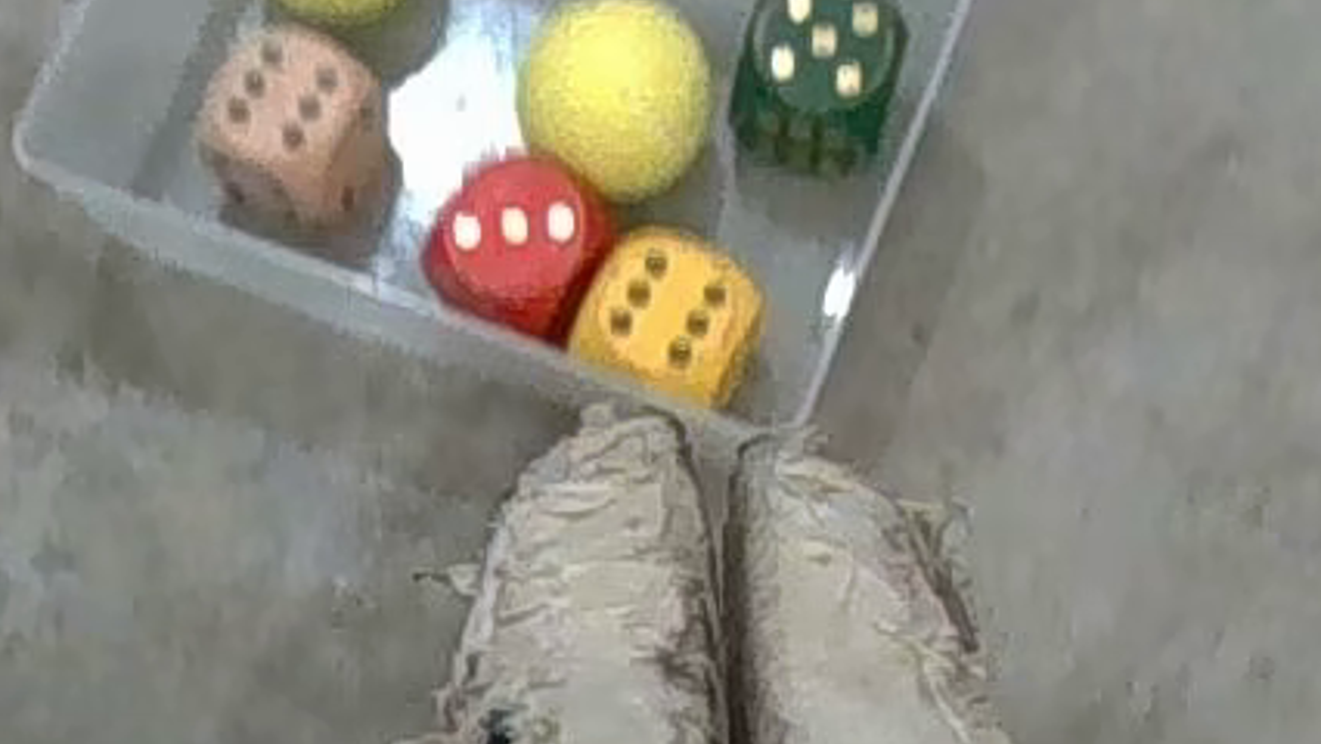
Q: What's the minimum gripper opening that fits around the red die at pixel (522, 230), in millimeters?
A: 50 millimeters
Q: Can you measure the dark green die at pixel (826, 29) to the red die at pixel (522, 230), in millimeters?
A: 118 millimeters
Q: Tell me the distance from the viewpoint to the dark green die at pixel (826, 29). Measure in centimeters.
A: 63.1 centimeters
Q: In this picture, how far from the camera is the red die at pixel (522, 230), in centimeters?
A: 62.1 centimeters
